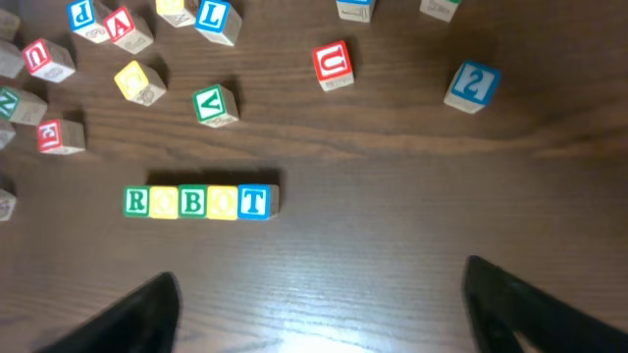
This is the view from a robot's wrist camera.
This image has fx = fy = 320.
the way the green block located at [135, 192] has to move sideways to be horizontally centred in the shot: right.
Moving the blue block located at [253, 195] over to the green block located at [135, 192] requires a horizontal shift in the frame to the left.
